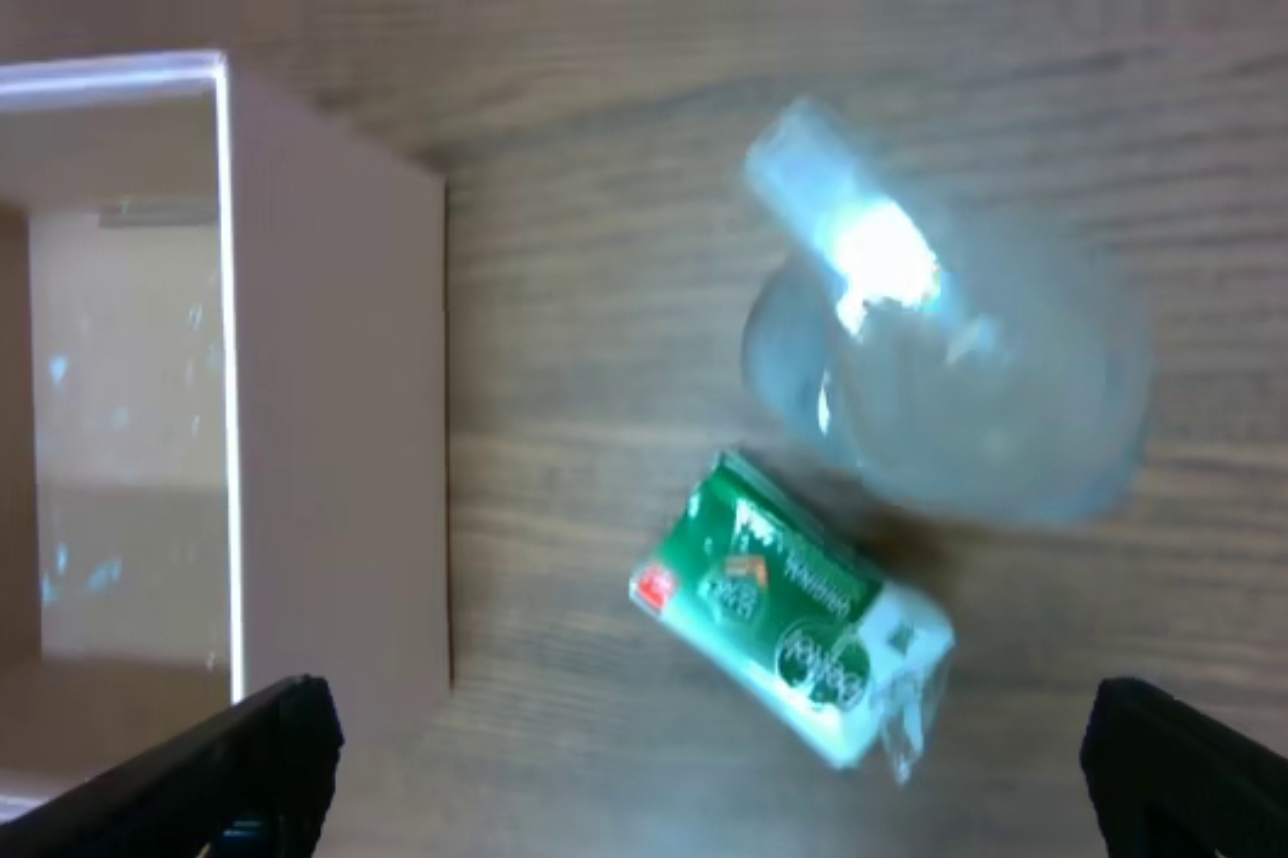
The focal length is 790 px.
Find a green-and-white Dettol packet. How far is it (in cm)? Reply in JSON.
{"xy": [834, 640], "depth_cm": 22.9}
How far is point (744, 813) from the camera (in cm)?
26.8
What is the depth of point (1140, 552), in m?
0.241
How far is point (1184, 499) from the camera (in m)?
0.238
